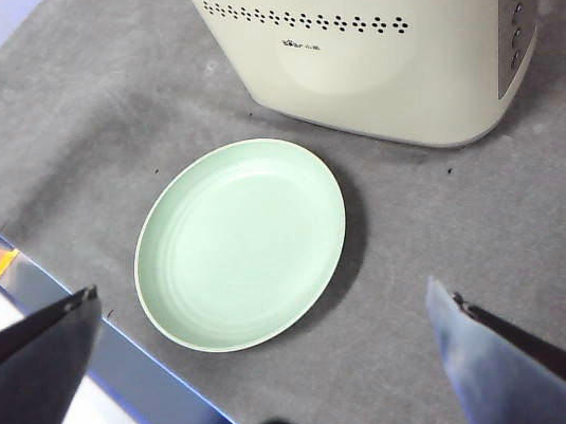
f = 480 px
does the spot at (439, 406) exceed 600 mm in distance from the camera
nope
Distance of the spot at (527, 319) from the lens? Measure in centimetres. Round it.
Depth: 32 cm.
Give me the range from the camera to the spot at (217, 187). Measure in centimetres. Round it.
The spot at (217, 187) sits about 46 cm away.
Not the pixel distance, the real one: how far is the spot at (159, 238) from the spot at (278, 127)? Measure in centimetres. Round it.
I'd say 16 cm.
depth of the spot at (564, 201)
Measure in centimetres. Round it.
It's 35 cm away.
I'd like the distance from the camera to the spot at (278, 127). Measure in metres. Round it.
Close to 0.48 m.
